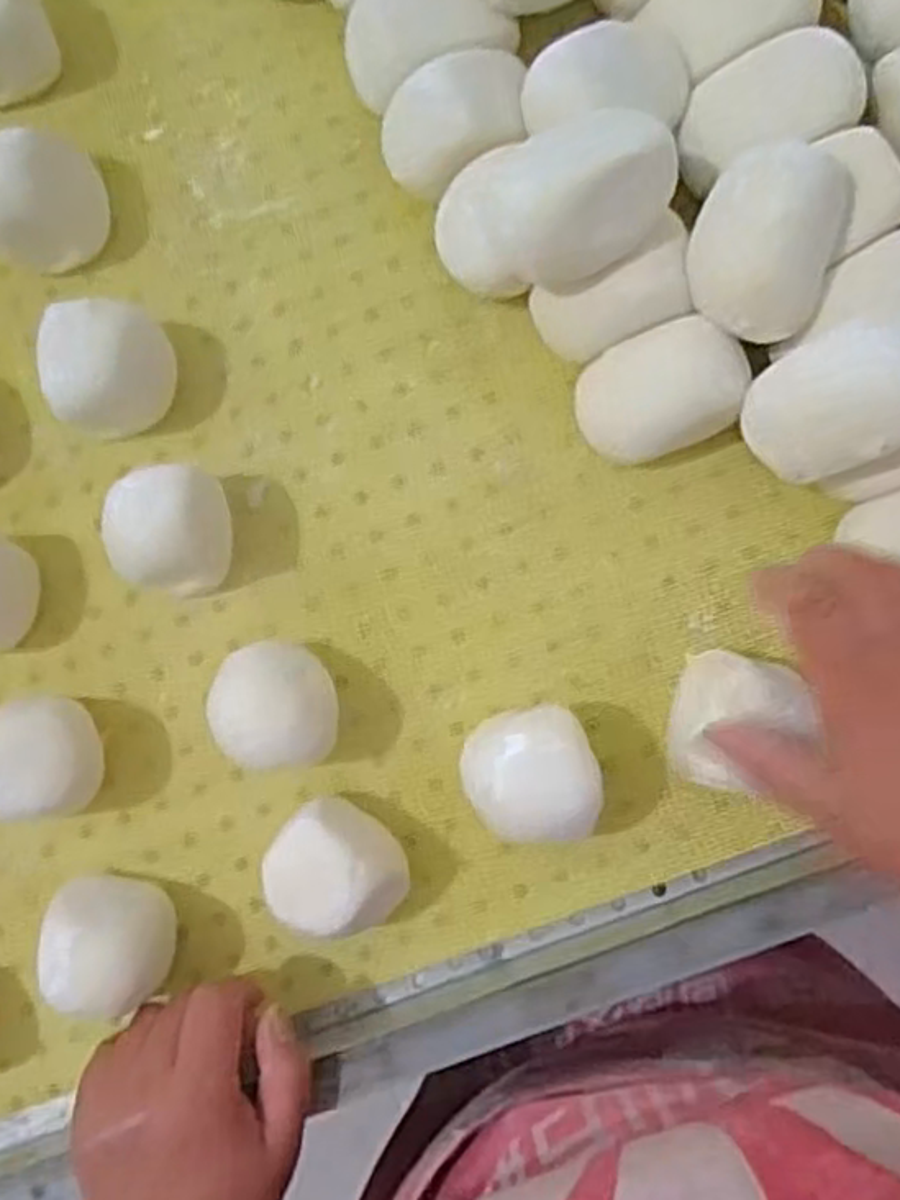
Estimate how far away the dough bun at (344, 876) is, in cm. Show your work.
Edge pixels: (260, 867), (410, 867)
Real size ~ 6.8 cm
Size in the image = 410 - 260 = 150 px
Focal length ~ 1020 px
Depth = focal length * real size / size in the image = 1020 * 6.8 / 150 = 46.2 cm
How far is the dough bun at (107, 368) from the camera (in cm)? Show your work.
Edge pixels: (36, 368), (178, 368)
Real size ~ 6.8 cm
Size in the image = 178 - 36 = 142 px
Depth = focal length * real size / size in the image = 1020 * 6.8 / 142 = 48.8 cm
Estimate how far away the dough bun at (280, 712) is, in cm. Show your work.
Edge pixels: (205, 704), (339, 704)
Real size ~ 6.3 cm
Size in the image = 339 - 205 = 134 px
Depth = focal length * real size / size in the image = 1020 * 6.3 / 134 = 48.0 cm
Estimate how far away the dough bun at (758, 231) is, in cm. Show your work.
Edge pixels: (802, 141), (730, 335)
Real size ~ 8.7 cm
Size in the image = sqrt((802 - 730)**2 + (335 - 141)**2) = 207 px
Depth = focal length * real size / size in the image = 1020 * 8.7 / 207 = 42.9 cm
